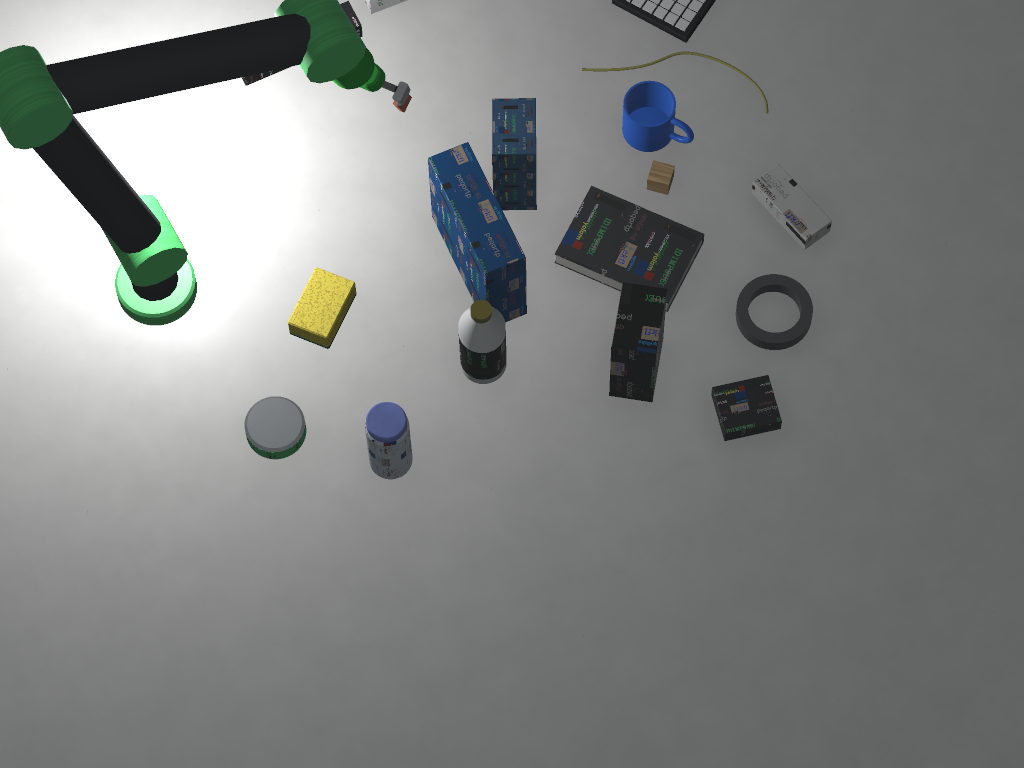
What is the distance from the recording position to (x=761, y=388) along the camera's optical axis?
4439mm

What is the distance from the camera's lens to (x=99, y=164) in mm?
4103

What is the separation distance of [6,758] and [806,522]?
114.3 centimetres

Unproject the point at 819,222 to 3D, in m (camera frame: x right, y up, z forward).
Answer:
(0.442, 0.232, 4.535)

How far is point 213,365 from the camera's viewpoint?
4492 mm

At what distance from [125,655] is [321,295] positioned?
1.926ft

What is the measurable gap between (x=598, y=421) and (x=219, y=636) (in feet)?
2.010

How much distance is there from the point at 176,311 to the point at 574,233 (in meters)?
0.581

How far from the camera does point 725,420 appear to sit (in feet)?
14.499

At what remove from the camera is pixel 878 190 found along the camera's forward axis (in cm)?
459.5

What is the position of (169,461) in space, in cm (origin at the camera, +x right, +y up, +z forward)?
(-48.1, -10.9, 443.3)

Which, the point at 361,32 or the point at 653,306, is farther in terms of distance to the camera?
the point at 361,32

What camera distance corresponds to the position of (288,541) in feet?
14.379

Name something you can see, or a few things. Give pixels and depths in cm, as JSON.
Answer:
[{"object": "jar", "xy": [388, 440], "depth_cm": 429.1}, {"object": "can", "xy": [275, 427], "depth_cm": 441.4}]

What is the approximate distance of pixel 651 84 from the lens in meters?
4.588

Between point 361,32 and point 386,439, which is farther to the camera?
point 361,32

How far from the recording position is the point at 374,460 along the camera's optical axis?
4.369 meters
